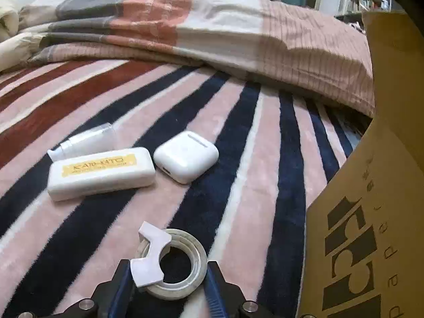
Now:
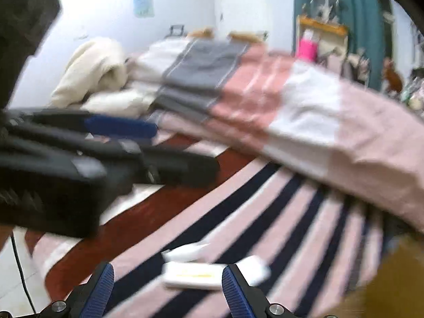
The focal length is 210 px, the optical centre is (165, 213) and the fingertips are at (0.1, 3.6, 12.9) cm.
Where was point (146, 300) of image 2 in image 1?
[27, 233]
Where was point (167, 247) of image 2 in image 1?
[54, 147]
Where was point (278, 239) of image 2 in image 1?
[215, 118]
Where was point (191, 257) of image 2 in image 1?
[91, 147]
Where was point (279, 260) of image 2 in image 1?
[225, 138]
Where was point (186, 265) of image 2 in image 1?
[83, 157]
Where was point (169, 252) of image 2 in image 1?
[56, 149]
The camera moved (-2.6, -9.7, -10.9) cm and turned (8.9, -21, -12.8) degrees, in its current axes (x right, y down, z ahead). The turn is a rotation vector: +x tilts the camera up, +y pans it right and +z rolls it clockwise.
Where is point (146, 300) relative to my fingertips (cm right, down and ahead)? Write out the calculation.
Match in image 1: (27, 233)
Lens distortion: too large to triangulate
Depth by eye: about 26.3 cm
Right of the camera: about -2.5 cm
Down from the camera: about 11.6 cm
Offset = (right, down, depth) - fingertips = (-2.5, 11.6, 26.3) - (0.1, 3.6, 12.9) = (-2.6, 8.0, 13.4) cm
Would the fingertips close on that exact spot? no
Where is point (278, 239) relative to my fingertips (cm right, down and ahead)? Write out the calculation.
Match in image 1: (215, 118)
Lens distortion: too large to triangulate
Depth by eye: about 31.0 cm
Right of the camera: about 18.8 cm
Down from the camera: about 4.2 cm
Offset = (right, down, depth) - fingertips = (18.8, 4.2, 31.0) - (0.1, 3.6, 12.9) = (18.7, 0.6, 18.1) cm
Would the fingertips close on that exact spot? no
